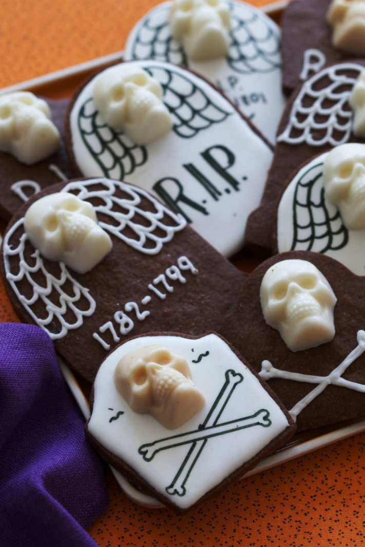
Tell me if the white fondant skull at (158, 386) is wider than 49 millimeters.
no

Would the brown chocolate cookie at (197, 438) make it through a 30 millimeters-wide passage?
no

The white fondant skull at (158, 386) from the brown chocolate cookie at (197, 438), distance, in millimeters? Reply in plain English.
Straight-line distance, the white fondant skull at (158, 386) to the brown chocolate cookie at (197, 438): 23 millimeters.

